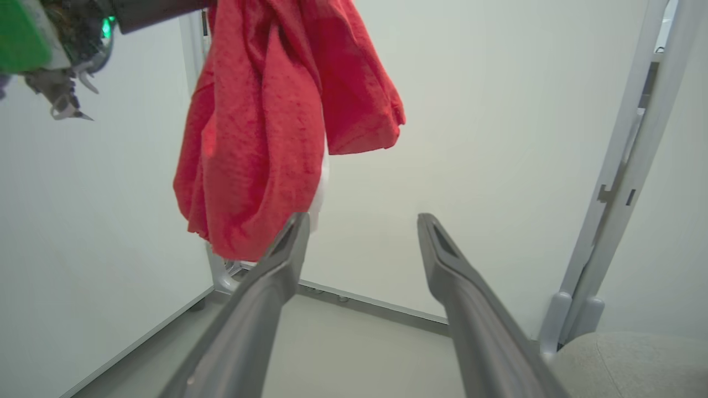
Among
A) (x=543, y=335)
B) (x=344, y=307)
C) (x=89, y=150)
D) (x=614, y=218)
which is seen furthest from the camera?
(x=344, y=307)

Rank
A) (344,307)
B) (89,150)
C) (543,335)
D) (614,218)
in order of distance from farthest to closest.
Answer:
(344,307) > (543,335) > (614,218) > (89,150)

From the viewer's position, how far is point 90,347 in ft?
1.723

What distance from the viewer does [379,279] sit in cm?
78.4

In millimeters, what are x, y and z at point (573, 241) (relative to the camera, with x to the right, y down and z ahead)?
(486, 98, 589)

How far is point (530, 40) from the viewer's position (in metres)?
0.513

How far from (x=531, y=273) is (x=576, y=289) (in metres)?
0.106

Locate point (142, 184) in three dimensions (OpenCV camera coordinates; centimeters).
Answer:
(-46.7, -2.9, 58.8)

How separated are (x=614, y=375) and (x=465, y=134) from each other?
0.469m

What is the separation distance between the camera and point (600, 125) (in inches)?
20.38

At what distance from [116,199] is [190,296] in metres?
0.345

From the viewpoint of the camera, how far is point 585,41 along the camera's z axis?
0.486 meters

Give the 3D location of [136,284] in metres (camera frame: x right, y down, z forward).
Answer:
(-0.498, 0.200, 0.606)

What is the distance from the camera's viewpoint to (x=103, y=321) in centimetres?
54.5

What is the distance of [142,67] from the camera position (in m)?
0.548

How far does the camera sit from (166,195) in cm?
64.4

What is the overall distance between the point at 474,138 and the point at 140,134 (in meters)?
0.723

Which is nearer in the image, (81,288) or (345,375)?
(81,288)

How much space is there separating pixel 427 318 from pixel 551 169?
49.7cm

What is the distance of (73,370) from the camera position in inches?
19.66

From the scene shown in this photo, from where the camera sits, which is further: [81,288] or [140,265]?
[140,265]

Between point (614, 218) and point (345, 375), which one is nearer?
point (614, 218)

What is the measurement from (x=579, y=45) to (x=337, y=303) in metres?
0.897
